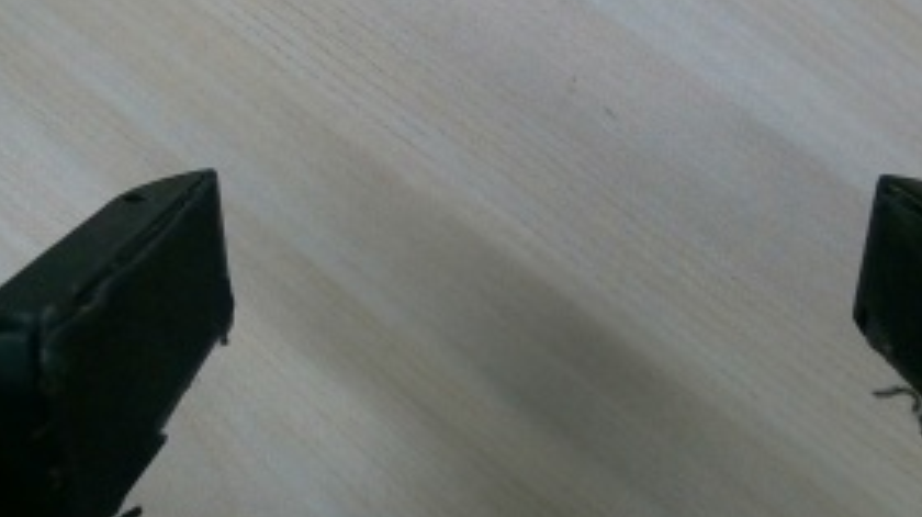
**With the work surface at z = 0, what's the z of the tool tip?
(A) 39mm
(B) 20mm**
(A)

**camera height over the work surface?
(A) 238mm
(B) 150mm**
(B)

